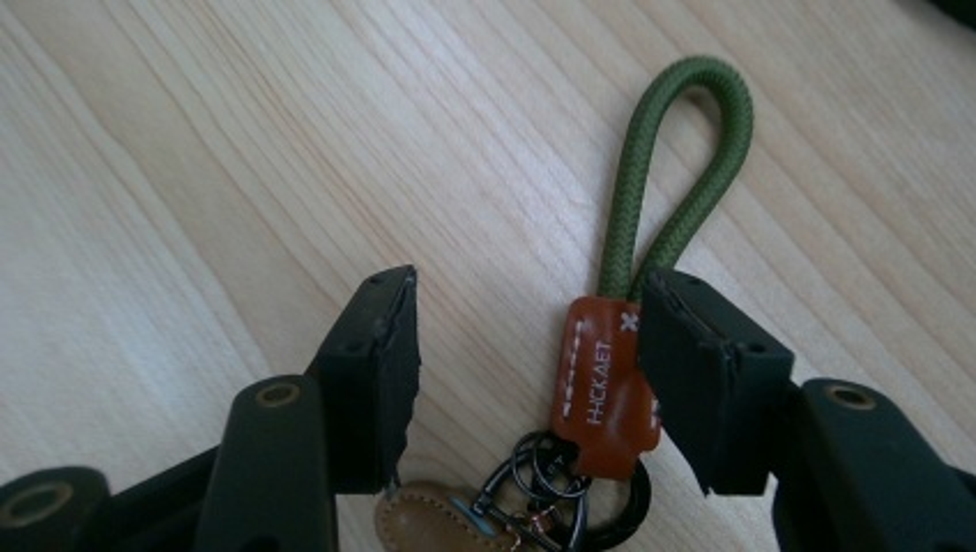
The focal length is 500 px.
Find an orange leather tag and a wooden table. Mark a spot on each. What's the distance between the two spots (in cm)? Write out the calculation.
Orange leather tag: at (599, 389), depth ≈ 11.0 cm
Wooden table: at (208, 173), depth ≈ 12.9 cm
Difference across the image ≈ 11.0 cm
Depth difference = 12.9 − 11.0 = 1.9 cm
Total distance = √(difference across the image² + depth difference²) = √(11.0² + 1.9²) = 11.2 cm
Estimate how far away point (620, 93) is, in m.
0.13
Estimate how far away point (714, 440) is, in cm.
7.0
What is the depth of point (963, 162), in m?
0.13
